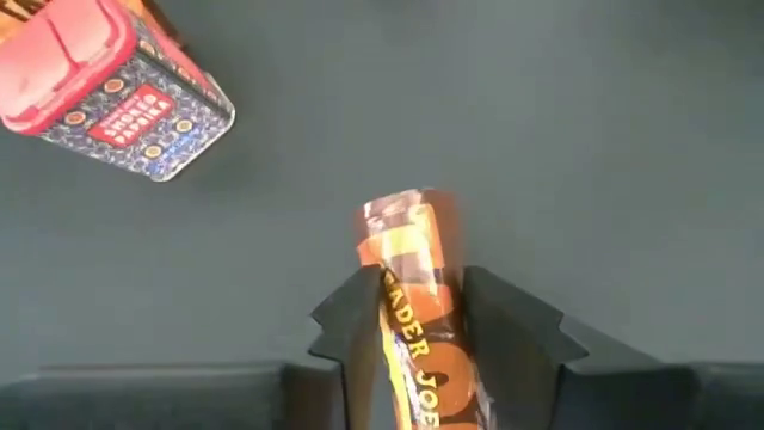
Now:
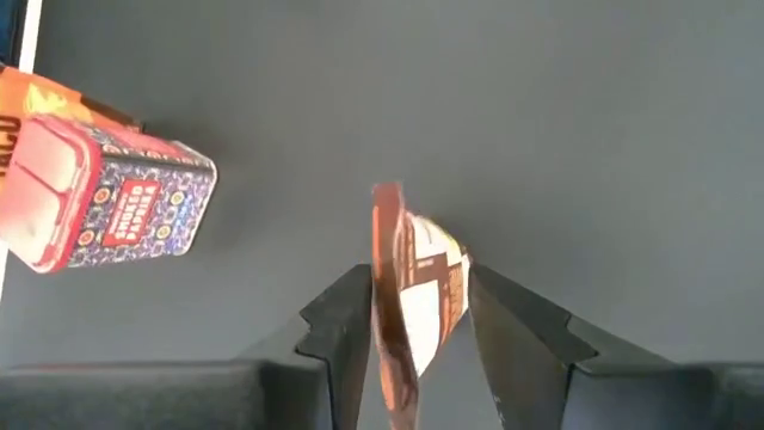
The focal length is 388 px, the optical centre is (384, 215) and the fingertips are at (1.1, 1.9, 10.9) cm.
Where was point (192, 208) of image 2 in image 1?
[193, 142]
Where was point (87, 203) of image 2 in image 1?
[95, 85]
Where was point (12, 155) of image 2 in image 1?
[45, 7]
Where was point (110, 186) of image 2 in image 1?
[126, 81]
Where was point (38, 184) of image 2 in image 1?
[56, 44]
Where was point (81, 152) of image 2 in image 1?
[117, 34]
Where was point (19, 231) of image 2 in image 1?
[11, 79]
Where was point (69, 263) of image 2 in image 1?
[44, 134]
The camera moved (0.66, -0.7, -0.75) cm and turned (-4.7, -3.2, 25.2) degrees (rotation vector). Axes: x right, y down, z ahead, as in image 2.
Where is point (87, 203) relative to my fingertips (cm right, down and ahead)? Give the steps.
Same point in image 1: (95, 85)
Lens distortion: small
Corrected for the turn = (95, 85) rotated by (4.7, 3.2, -25.2) degrees = (89, 185)
Shift in y = 185 - 203 = -18 px
Pixels from centre = 185 - 215 = -30 px
Depth = (focal length * move down - pixels from centre * move ahead) / shift = (388 * (-0.7) - (-30) * (-0.75)) / (-18) = (-271.6 - 22.5) / (-18) = -294.1 / (-18) = 16.3 cm
Right of the camera = (x - centre x) * depth / focal length = (87 - 384) * 16.3 / 388 = -12.5 cm
Down from the camera = (y - centre y) * depth / focal length = (203 - 215) * 16.3 / 388 = -0.5 cm
From the fingertips = (right, down, depth) - fingertips = (-12.5, -0.5, 16.3) - (1.1, 1.9, 10.9) = (-13.6, -2.4, 5.4) cm
Between the fingers? no
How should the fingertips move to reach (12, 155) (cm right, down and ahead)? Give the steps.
Same point in image 1: (45, 7)
Lens distortion: small
Corrected for the turn = (45, 7) rotated by (4.7, 3.2, -25.2) degrees = (11, 137)
Shift in y = 137 - 155 = -18 px
Pixels from centre = 137 - 215 = -78 px
Depth = (focal length * move down - pixels from centre * move ahead) / shift = (388 * (-0.7) - (-78) * (-0.75)) / (-18) = (-271.6 - 58.5) / (-18) = -330.1 / (-18) = 18.3 cm
Right of the camera ≈ -17.7 cm
Down from the camera ≈ -2.9 cm
From the fingertips = (right, down, depth) - fingertips = (-17.7, -2.9, 18.3) - (1.1, 1.9, 10.9) = (-18.8, -4.8, 7.4) cm
Between the fingers? no
